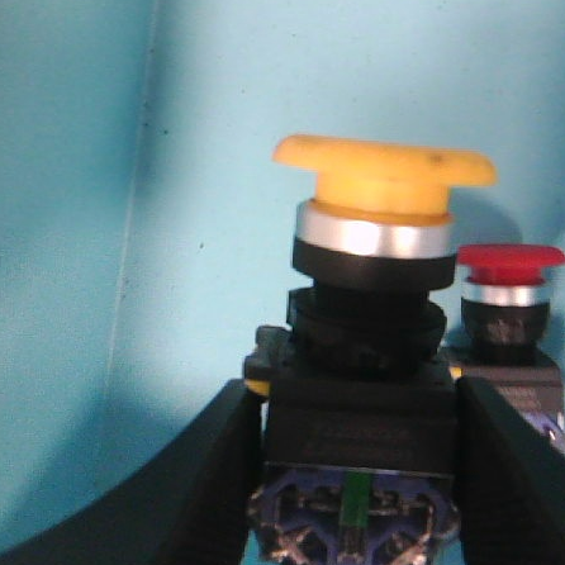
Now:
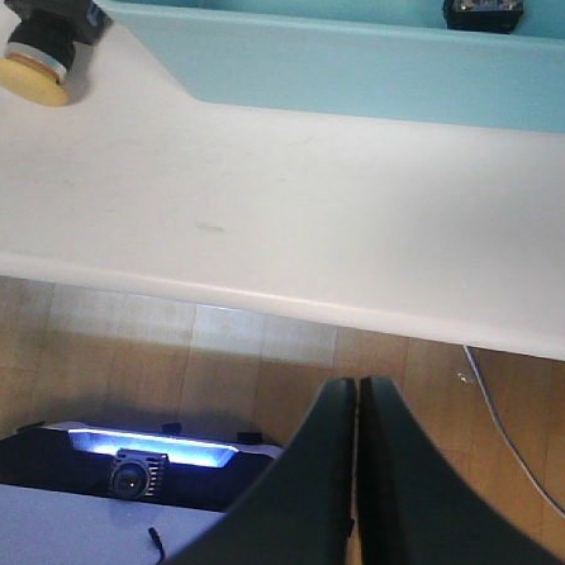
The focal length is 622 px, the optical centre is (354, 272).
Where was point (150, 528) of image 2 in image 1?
out of view
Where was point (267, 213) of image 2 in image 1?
out of view
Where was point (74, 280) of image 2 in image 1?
out of view
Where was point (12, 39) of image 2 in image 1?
out of view
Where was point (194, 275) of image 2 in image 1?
out of view
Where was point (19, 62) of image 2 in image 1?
out of view
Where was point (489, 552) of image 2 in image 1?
on the gripper
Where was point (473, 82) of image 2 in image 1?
out of view
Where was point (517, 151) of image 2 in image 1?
out of view
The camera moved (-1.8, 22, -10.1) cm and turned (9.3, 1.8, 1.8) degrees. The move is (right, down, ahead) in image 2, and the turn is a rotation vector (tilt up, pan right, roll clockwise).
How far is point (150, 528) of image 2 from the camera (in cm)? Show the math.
In image 1: out of view, so can't triangulate
Estimated depth ≈ 77.5 cm
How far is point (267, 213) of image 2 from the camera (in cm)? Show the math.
In image 1: out of view, so can't triangulate
Estimated depth ≈ 32.9 cm
